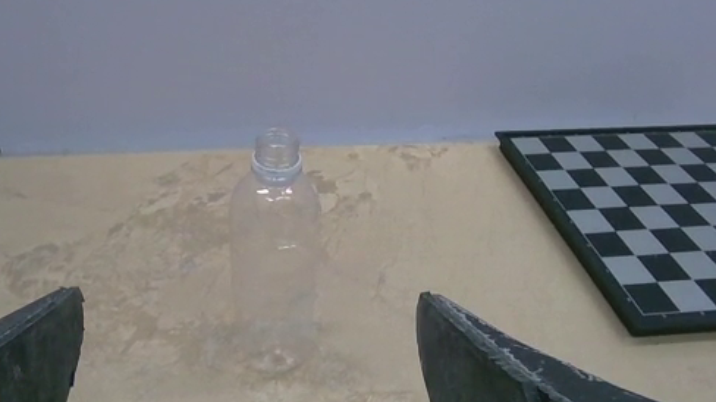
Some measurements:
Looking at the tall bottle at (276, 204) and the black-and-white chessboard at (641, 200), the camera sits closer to the tall bottle.
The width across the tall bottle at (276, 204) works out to 6 cm.
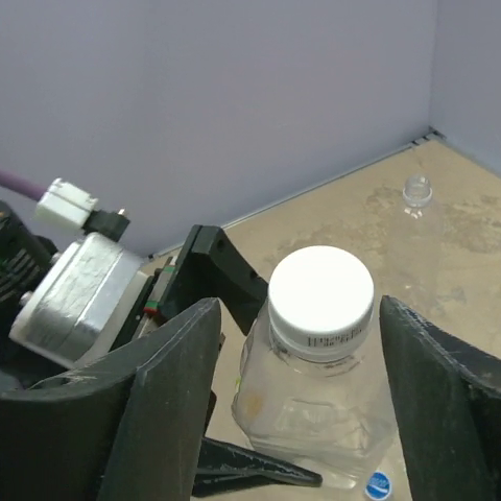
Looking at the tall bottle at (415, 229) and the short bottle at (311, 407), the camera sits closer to the short bottle.
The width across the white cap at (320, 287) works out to 4 cm.
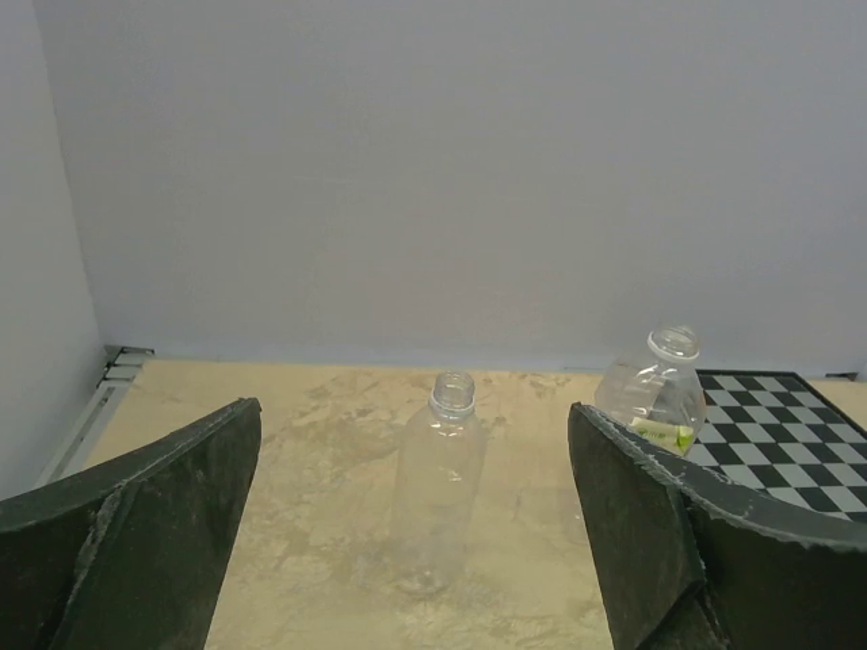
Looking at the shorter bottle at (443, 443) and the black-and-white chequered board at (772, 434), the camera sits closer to the shorter bottle.
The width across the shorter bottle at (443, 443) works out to 6 cm.
